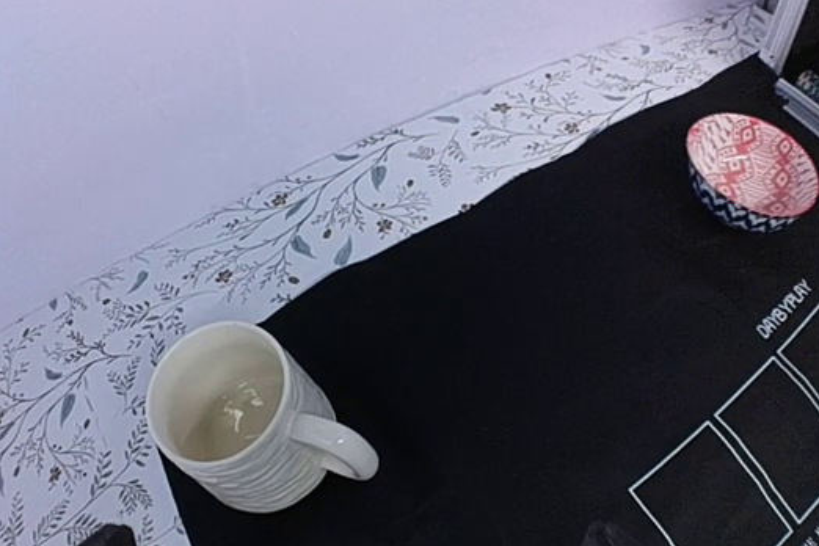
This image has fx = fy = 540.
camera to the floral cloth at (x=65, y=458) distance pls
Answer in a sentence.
The picture puts the floral cloth at (x=65, y=458) at a depth of 37.5 cm.
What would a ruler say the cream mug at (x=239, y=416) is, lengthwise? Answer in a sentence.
The real-world length of the cream mug at (x=239, y=416) comes to approximately 12.0 cm.
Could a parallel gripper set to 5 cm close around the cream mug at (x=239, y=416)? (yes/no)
no
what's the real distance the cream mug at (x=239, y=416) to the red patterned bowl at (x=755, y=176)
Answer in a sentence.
The real-world distance between the cream mug at (x=239, y=416) and the red patterned bowl at (x=755, y=176) is approximately 46.0 cm.
